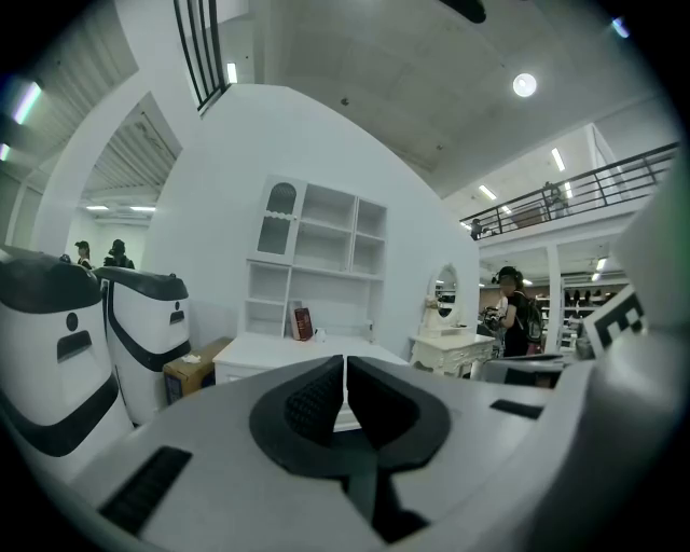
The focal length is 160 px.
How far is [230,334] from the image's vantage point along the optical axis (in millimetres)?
1117

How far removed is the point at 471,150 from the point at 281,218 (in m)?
6.129

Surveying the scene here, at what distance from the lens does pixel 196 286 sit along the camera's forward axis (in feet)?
3.504

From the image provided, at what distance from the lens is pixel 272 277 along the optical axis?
124.6cm

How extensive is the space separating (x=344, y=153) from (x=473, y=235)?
5420 millimetres

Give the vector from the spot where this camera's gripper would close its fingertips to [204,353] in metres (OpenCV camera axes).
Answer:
(-0.801, 0.394, 0.599)

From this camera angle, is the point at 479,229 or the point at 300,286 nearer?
the point at 300,286

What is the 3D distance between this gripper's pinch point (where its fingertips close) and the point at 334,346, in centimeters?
106.1

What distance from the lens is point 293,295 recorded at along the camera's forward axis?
1.291 m

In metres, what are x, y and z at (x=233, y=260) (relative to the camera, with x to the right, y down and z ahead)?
(-0.887, -0.117, 1.169)

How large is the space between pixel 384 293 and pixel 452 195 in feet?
20.506

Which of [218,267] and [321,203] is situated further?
[321,203]

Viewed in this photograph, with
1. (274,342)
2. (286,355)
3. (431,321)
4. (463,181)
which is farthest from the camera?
(463,181)

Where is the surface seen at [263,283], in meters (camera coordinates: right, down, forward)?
(-0.635, 0.065, 1.221)

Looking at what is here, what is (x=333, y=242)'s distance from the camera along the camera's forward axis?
4.642 feet

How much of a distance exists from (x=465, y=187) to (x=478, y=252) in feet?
12.244

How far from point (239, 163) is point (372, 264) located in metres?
1.591

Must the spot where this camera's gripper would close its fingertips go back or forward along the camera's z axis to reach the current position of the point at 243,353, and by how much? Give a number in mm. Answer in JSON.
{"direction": "forward", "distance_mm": 604}

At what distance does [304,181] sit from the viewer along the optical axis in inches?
44.35

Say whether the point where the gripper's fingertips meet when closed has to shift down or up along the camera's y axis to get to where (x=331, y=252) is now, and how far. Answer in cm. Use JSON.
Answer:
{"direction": "up", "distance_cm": 24.5}

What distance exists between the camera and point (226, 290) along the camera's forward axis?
1.141 meters

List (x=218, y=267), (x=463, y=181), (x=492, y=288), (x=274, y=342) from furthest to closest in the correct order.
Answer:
(x=492, y=288), (x=463, y=181), (x=218, y=267), (x=274, y=342)

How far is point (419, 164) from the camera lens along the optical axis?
475.0cm

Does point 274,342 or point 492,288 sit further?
point 492,288

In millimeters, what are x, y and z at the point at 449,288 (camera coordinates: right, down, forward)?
(1349, 174, 1873)

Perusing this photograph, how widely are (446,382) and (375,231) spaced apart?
1.507 m

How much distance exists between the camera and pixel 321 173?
1431 mm
